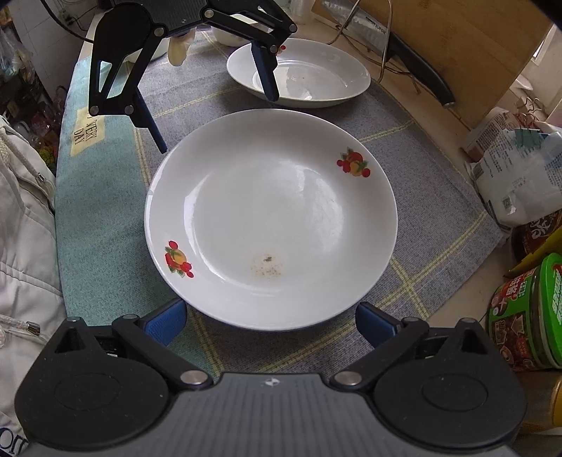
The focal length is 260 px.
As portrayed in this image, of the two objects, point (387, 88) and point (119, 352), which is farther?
point (387, 88)

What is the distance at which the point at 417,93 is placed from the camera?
0.318 metres

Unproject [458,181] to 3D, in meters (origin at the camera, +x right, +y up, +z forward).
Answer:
(0.213, 0.067, 0.236)

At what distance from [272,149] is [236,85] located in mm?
149

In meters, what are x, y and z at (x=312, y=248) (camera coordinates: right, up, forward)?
(0.028, -0.006, 0.183)

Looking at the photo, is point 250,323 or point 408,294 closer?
point 250,323

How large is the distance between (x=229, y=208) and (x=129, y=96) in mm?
115

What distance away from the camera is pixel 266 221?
189 millimetres

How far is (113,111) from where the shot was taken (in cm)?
14.9

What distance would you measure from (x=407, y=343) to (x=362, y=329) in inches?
1.89

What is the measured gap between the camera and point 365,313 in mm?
114

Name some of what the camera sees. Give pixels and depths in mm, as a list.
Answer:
- matching plate (309,73): 302 mm

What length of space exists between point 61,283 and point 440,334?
0.901 feet

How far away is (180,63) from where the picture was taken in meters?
0.193

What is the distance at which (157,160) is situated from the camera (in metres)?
0.235

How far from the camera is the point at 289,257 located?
17.5cm

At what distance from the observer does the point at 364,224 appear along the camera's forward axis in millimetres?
174
